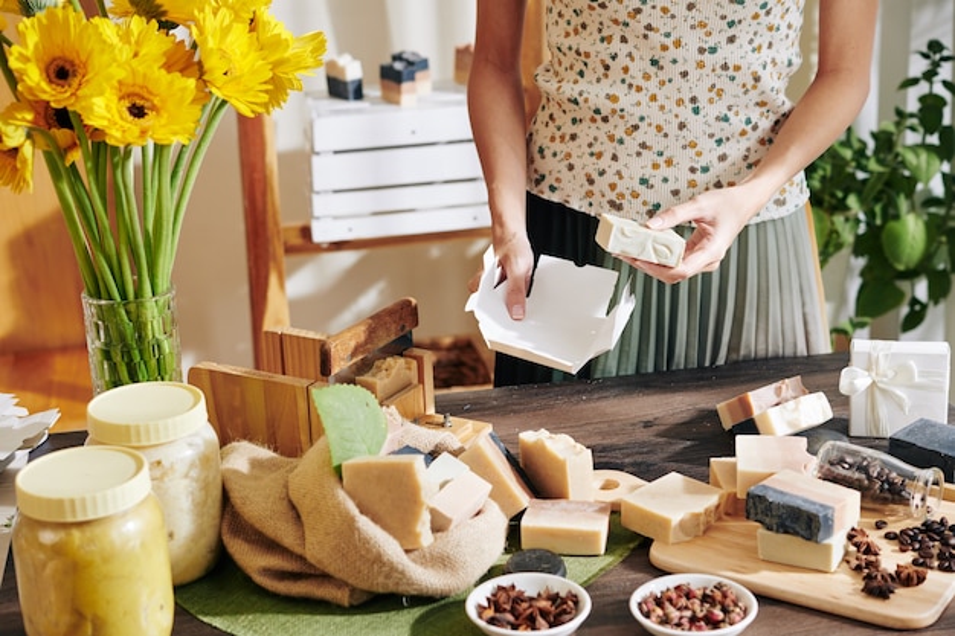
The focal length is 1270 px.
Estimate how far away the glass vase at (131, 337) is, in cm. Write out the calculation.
Edges: (83, 294), (96, 394)
Physical span ≈ 10.7 cm
Span in pixels = √((96 - 83)² + (394 - 294)²) = 101 px
Depth = focal length × physical span / span in pixels = 1270 × 10.7 / 101 = 134.5 cm
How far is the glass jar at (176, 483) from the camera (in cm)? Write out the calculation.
Edges: (102, 392), (211, 567)
Physical span ≈ 19.6 cm
Span in pixels = √((211 - 102)² + (567 - 392)²) = 206 px
Depth = focal length × physical span / span in pixels = 1270 × 19.6 / 206 = 120.8 cm
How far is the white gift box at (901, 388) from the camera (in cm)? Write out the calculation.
Edges: (838, 388), (949, 388)
Physical span ≈ 13.4 cm
Span in pixels = 949 - 838 = 111 px
Depth = focal length × physical span / span in pixels = 1270 × 13.4 / 111 = 153.3 cm
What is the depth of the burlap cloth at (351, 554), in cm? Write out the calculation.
Edges: (225, 502), (504, 551)
Physical span ≈ 26.8 cm
Span in pixels = √((504 - 225)² + (551 - 502)²) = 283 px
Depth = focal length × physical span / span in pixels = 1270 × 26.8 / 283 = 120.3 cm
